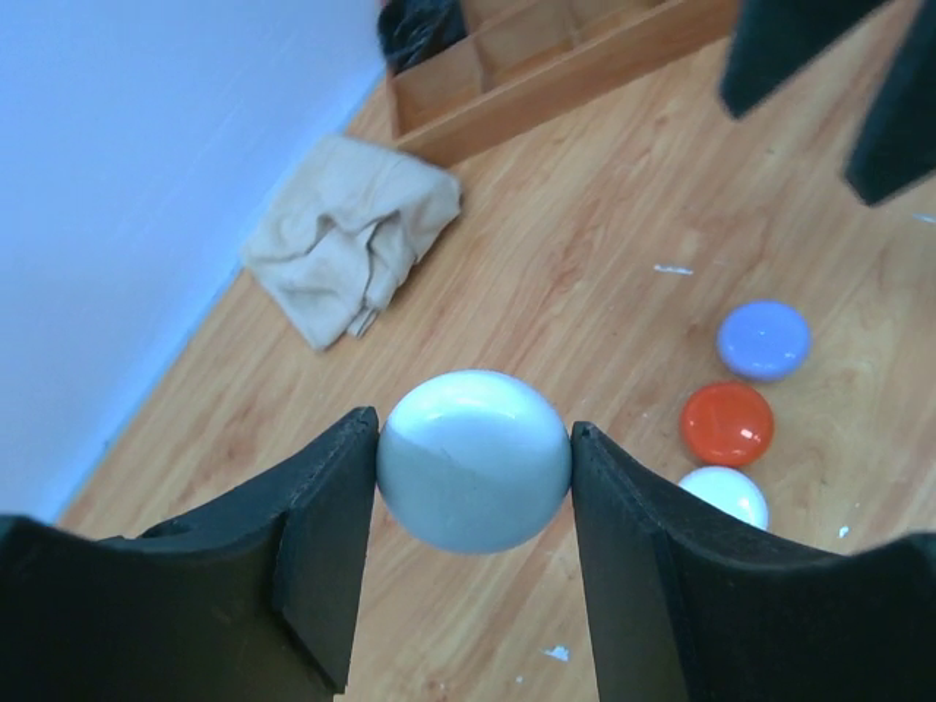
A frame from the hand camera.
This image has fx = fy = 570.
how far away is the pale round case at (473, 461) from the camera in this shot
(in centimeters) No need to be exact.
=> 13 centimeters
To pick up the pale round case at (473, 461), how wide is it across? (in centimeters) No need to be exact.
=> 5 centimeters
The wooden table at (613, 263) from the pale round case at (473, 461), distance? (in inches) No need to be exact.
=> 12 inches
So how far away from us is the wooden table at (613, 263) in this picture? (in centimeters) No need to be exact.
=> 41 centimeters
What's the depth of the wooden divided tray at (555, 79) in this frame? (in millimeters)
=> 459 millimeters
